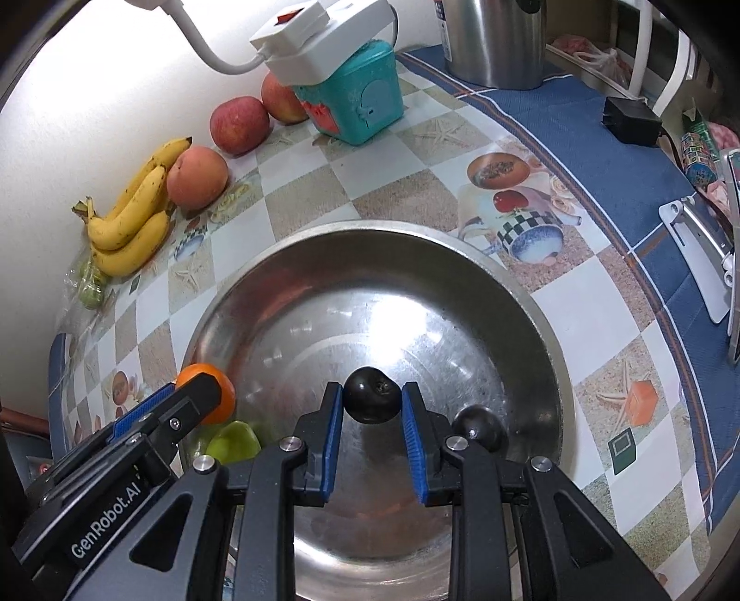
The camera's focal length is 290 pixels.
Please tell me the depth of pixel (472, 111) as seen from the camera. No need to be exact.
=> It's roughly 20 centimeters from the lens.
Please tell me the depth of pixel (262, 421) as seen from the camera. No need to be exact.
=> It's roughly 17 centimeters from the lens.
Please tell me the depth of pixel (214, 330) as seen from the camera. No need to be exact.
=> It's roughly 17 centimeters from the lens.
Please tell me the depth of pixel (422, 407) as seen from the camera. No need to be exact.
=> It's roughly 10 centimeters from the lens.
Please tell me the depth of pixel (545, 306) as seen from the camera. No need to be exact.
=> It's roughly 14 centimeters from the lens.
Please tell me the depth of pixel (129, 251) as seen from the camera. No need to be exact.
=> It's roughly 25 centimeters from the lens.
